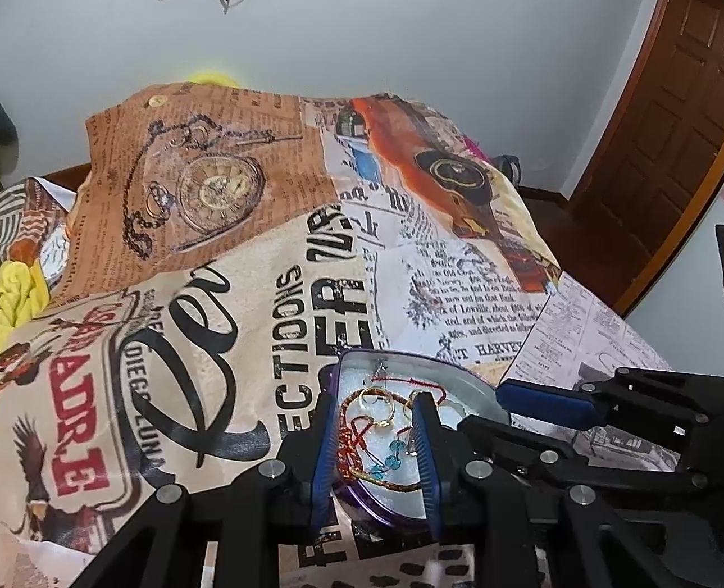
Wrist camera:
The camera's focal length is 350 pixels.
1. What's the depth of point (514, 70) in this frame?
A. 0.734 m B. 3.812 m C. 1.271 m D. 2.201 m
C. 1.271 m
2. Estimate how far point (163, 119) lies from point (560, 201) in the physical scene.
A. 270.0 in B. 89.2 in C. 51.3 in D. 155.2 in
B. 89.2 in
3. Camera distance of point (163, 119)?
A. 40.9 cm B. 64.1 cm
A. 40.9 cm
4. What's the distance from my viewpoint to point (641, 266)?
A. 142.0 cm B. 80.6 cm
A. 142.0 cm
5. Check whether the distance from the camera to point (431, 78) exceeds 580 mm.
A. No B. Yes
B. Yes
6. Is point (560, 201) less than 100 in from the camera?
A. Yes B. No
A. Yes
